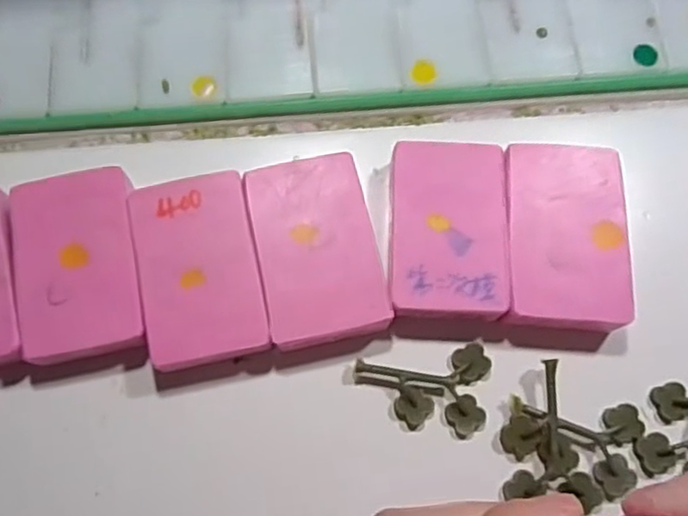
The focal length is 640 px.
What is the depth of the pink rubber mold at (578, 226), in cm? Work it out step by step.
Endpoints: (570, 145), (570, 328)
Actual size ≈ 7.2 cm
Apparent size = 328 − 145 = 183 px
Distance from the camera = focal length × actual size / apparent size = 640 × 7.2 / 183 = 25.2 cm
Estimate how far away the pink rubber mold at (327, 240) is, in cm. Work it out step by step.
Endpoints: (296, 160), (332, 342)
Actual size ≈ 7.2 cm
Apparent size = √((332 − 296)² + (342 − 160)²) = 186 px
Distance from the camera = focal length × actual size / apparent size = 640 × 7.2 / 186 = 24.8 cm
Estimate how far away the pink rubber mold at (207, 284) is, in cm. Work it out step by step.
Endpoints: (179, 179), (212, 362)
Actual size ≈ 7.1 cm
Apparent size = √((212 − 179)² + (362 − 179)²) = 186 px
Distance from the camera = focal length × actual size / apparent size = 640 × 7.1 / 186 = 24.4 cm
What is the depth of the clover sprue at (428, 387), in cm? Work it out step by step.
Endpoints: (353, 371), (490, 371)
Actual size ≈ 5.1 cm
Apparent size = 490 − 353 = 137 px
Distance from the camera = focal length × actual size / apparent size = 640 × 5.1 / 137 = 23.8 cm
